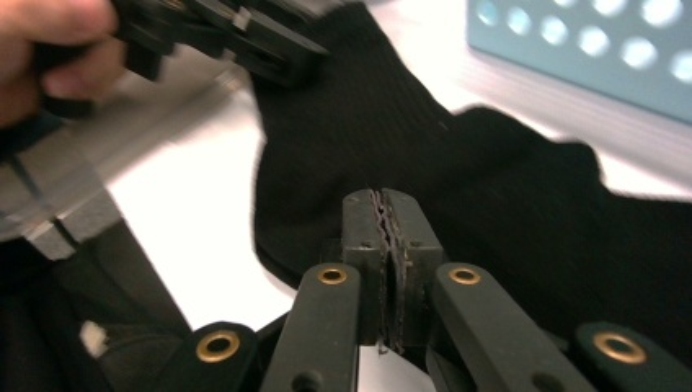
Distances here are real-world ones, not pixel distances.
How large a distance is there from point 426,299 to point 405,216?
0.020 m

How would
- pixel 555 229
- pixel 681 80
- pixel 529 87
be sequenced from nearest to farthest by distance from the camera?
1. pixel 555 229
2. pixel 681 80
3. pixel 529 87

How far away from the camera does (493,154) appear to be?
11.3 centimetres

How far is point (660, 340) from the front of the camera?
78 mm

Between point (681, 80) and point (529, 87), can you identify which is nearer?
point (681, 80)

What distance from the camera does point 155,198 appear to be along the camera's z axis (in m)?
0.160

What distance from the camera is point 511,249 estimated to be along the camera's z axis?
9.5 centimetres

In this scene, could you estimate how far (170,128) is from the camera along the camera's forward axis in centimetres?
18.5

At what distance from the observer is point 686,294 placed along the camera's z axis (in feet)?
0.306

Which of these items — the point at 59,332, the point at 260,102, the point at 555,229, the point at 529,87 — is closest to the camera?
the point at 555,229

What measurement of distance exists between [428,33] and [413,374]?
6.72 inches

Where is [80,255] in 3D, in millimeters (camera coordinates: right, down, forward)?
(-213, 48, 283)

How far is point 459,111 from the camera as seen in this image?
13.7 centimetres

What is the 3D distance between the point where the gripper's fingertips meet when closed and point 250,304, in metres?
0.052

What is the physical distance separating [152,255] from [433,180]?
113mm

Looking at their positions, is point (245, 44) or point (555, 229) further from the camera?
point (245, 44)

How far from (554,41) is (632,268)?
3.75 inches

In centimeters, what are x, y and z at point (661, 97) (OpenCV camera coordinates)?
(11.2, -3.5, 12.5)

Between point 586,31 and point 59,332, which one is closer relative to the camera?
point 586,31

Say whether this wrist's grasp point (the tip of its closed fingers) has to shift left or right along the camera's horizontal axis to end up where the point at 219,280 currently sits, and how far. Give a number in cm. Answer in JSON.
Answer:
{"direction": "left", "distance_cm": 5.4}

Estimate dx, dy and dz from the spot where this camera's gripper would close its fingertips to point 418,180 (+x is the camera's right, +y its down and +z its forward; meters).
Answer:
(0.015, -0.012, 0.005)

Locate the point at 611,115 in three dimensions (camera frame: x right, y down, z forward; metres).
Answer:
(0.102, -0.031, 0.135)

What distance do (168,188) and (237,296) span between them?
70 millimetres

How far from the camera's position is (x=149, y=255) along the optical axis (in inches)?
5.62

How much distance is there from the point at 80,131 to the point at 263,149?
12.7 centimetres

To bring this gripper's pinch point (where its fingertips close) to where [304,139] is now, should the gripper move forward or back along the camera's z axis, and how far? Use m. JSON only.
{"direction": "forward", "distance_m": 0.040}

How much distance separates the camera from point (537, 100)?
0.485ft
